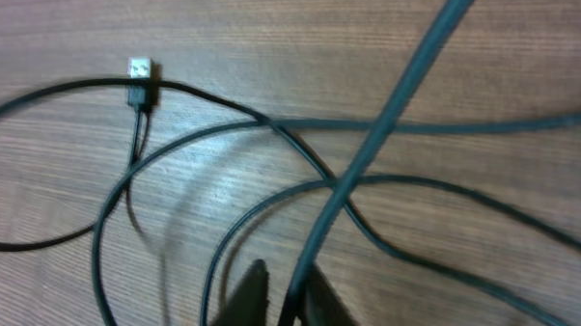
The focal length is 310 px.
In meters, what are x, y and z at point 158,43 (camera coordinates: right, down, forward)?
(-0.080, -0.072, 0.186)

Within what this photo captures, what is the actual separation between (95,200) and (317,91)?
0.143 m

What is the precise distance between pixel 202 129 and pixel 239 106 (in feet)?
0.080

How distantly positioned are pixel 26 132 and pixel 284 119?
189 mm

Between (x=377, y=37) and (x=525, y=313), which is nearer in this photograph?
(x=525, y=313)

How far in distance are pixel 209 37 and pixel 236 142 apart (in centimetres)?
6.5

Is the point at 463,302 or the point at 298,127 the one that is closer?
the point at 463,302

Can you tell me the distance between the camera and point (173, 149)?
0.556 feet

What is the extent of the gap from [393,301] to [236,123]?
4.21 inches

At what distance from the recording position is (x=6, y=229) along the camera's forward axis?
0.659 feet

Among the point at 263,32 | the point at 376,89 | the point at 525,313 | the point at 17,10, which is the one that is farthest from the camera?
the point at 17,10

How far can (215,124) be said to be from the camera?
16.4cm

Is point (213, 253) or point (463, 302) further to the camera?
point (213, 253)

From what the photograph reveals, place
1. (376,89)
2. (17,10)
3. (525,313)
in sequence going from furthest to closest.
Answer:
(17,10), (376,89), (525,313)

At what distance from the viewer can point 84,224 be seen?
0.181m

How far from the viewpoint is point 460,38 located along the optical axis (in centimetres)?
13.3

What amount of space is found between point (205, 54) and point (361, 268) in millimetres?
137

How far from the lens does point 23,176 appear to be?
0.204 m

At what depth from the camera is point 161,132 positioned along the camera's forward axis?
0.174 meters

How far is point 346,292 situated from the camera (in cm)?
13.0

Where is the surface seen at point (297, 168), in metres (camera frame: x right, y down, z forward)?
(0.003, 0.002, 0.146)

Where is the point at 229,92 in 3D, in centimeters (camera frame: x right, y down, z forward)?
(-3.2, -3.8, 16.5)

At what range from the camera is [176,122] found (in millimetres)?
172
